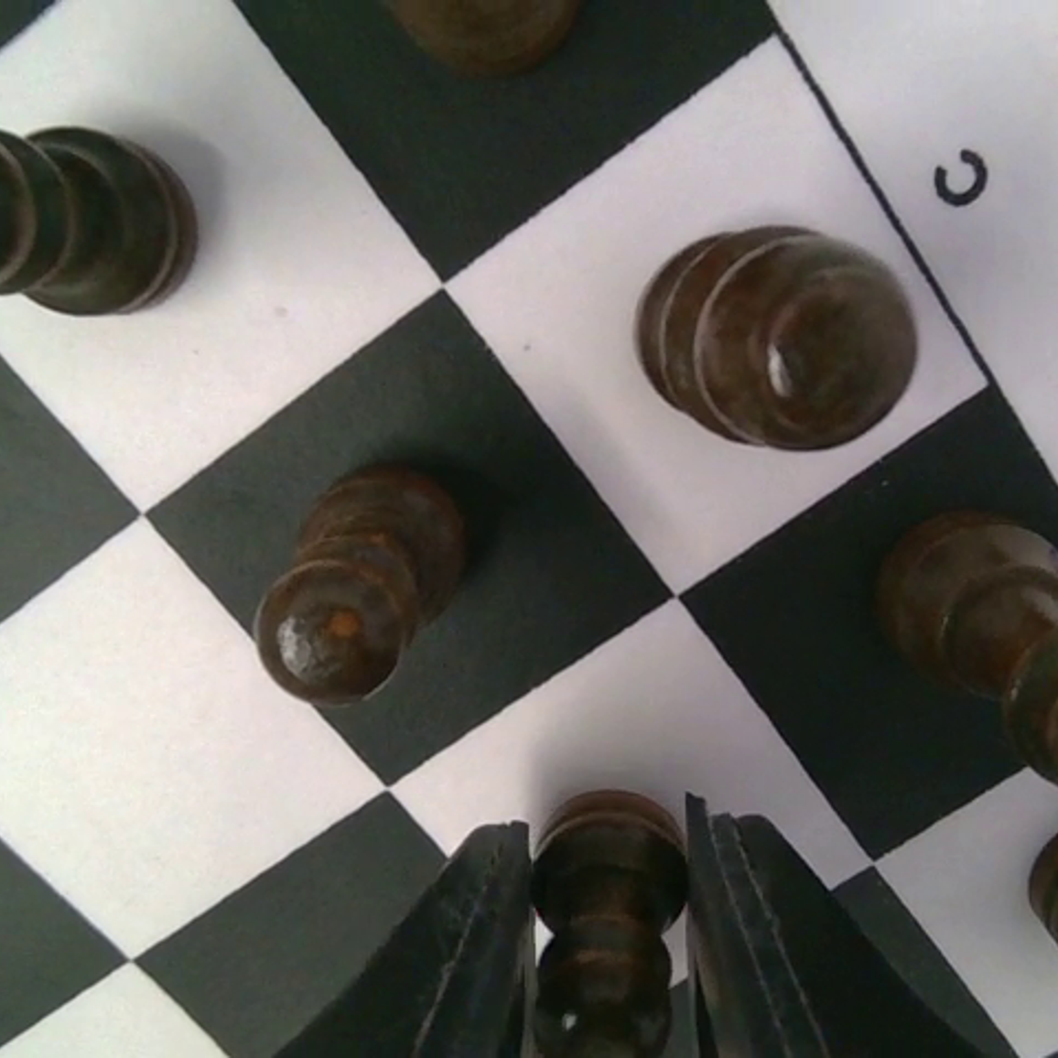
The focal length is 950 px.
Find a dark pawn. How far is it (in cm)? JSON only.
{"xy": [51, 214], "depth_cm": 6.5}
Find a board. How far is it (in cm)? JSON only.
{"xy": [38, 847], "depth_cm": 10.1}
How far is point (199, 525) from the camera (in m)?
0.091
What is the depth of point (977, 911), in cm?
10.6
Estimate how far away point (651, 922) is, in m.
0.084
